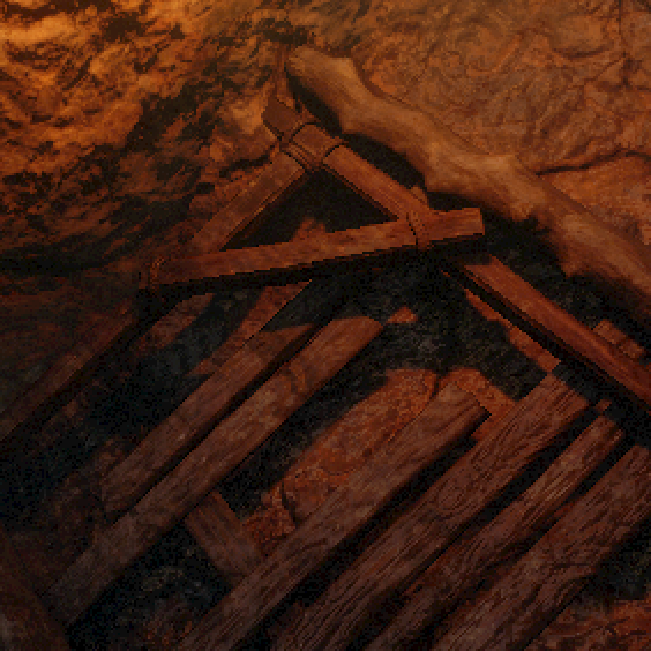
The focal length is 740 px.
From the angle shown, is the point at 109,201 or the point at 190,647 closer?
the point at 190,647

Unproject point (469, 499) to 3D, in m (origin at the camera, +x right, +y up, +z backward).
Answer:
(0.65, -0.81, -3.67)

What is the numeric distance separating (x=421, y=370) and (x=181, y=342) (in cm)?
171

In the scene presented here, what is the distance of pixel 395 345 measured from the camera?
4.47 meters

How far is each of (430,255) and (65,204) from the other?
6.88 ft

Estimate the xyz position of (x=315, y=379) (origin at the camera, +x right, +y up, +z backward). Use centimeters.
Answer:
(-8, -29, -408)

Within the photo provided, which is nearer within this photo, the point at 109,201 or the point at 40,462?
the point at 109,201

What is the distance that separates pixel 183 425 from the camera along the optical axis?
4.14 metres

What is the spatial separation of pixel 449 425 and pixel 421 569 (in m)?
0.69

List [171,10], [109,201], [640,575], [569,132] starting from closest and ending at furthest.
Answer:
[640,575], [171,10], [109,201], [569,132]

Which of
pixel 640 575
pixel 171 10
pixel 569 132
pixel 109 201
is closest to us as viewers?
pixel 640 575

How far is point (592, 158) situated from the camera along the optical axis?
4759 millimetres

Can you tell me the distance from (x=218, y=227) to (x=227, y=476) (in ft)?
4.83

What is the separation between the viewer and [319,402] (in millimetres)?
4383

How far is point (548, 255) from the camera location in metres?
3.95

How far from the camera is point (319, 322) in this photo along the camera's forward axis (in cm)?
423

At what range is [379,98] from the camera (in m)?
4.50

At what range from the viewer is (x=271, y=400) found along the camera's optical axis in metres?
4.08

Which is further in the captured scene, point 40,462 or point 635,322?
point 40,462

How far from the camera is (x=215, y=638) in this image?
3633 millimetres

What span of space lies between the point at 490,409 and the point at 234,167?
7.14 feet

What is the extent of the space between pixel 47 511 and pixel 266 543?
1.59 m

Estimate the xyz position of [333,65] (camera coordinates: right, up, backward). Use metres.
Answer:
(0.03, 1.63, -4.60)
